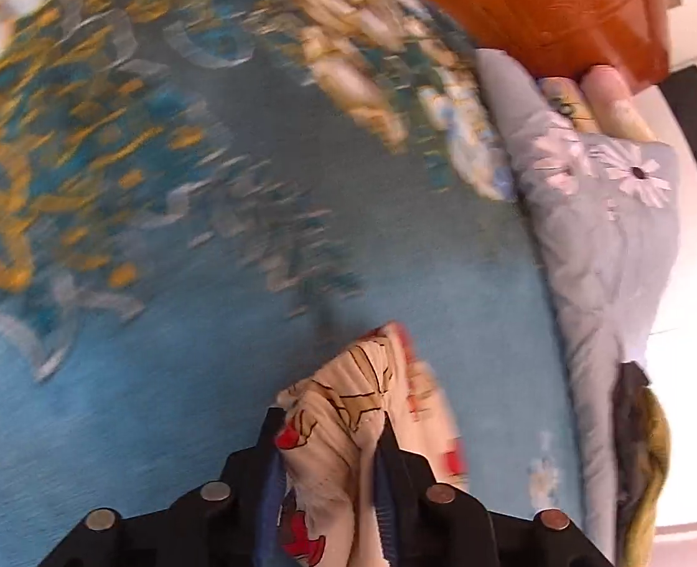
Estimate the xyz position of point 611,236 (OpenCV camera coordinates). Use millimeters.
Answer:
(586, -117, 705)

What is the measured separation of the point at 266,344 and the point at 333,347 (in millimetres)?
40

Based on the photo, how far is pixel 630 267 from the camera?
758 mm

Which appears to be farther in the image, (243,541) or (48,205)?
(48,205)

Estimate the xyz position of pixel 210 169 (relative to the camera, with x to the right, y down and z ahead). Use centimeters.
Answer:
(-6.5, -5.6, 17.0)

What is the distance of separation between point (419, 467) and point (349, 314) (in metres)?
0.12

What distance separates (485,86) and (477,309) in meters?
0.42

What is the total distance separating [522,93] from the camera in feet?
1.64

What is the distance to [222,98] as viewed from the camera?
0.19 m

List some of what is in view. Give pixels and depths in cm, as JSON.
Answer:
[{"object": "bed", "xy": [68, 410], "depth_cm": 9.8}, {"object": "shorts", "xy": [348, 441], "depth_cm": 11.3}]

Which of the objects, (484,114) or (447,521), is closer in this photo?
(447,521)

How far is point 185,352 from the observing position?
0.450 ft

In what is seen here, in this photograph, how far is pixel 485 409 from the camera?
11.37 inches

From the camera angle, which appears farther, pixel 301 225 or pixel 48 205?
pixel 301 225

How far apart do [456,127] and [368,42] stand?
15.1cm

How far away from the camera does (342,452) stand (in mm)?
110

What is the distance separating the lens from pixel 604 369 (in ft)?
1.50

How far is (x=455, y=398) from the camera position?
0.26 m
